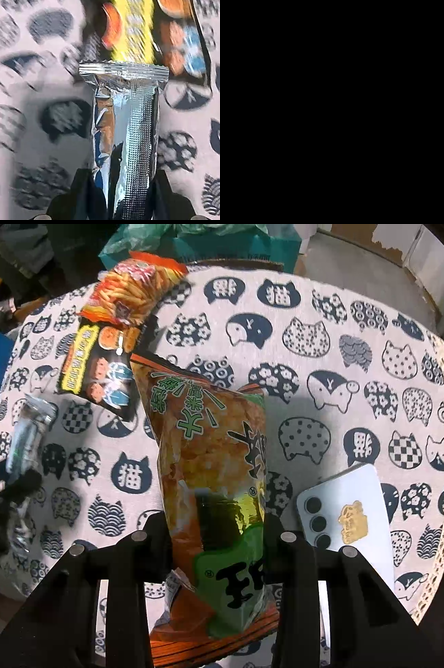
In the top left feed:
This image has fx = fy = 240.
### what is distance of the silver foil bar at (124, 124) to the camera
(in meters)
0.11 m or so.

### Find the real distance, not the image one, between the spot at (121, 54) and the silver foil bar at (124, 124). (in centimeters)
~7 cm

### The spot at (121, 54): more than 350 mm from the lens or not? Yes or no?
no

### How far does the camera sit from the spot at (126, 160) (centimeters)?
Somewhere near 10 cm.

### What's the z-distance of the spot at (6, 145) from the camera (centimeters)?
Depth: 16 cm.

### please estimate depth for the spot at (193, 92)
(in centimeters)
The depth is 19 cm.

